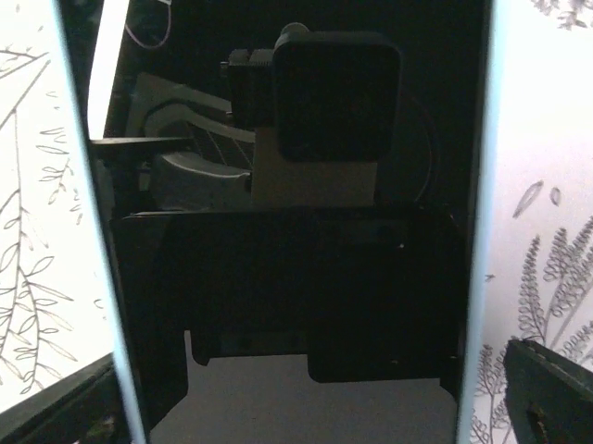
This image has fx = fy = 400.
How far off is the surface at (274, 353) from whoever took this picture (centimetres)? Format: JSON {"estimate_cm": 9.1}
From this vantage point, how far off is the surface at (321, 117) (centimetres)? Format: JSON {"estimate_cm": 7.8}
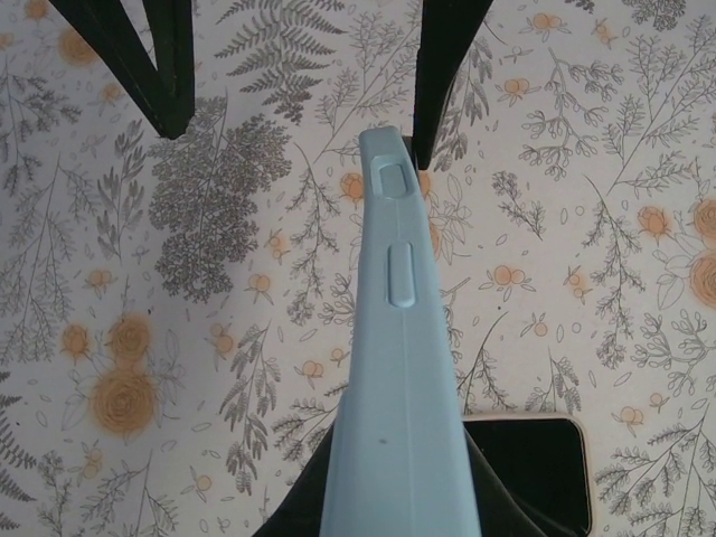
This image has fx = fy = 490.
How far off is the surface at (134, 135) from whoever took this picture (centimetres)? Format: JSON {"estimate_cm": 37.0}
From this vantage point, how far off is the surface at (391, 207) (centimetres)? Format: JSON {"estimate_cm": 9.4}
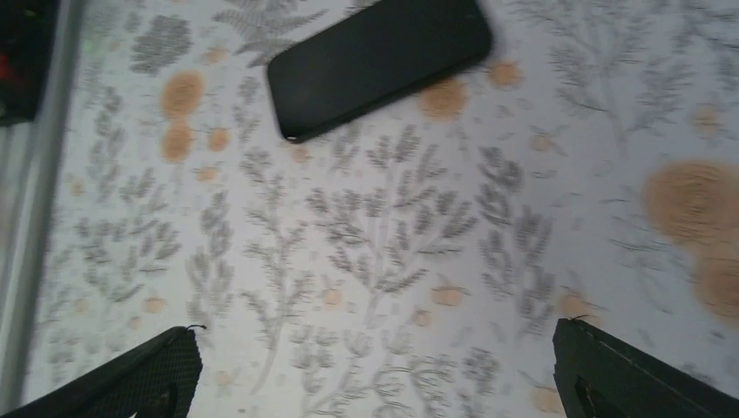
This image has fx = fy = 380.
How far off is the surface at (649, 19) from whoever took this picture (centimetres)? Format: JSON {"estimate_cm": 20.5}
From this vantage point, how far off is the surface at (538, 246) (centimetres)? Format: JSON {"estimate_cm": 19.7}
